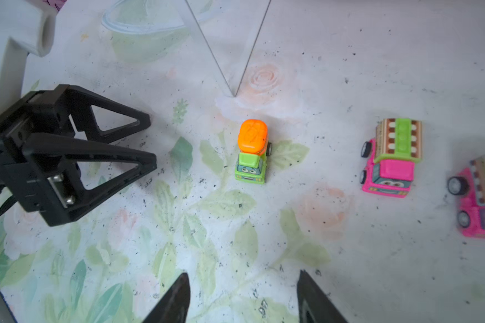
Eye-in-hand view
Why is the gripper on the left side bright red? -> It isn't red; it's black.
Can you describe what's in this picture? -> Some small, brightly colored toy vehicles sit on a pale surface with a leaf and flower pattern, with a black gripper at the left and two dark fingertips at the bottom edge.
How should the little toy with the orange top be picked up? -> Grip it gently by its two opposite sides and lift it straight up.
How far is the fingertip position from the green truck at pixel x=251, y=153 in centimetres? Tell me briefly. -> Measured from the fingertips, the green truck at pixel x=251, y=153 is 9.8 centimetres away.
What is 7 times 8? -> 56
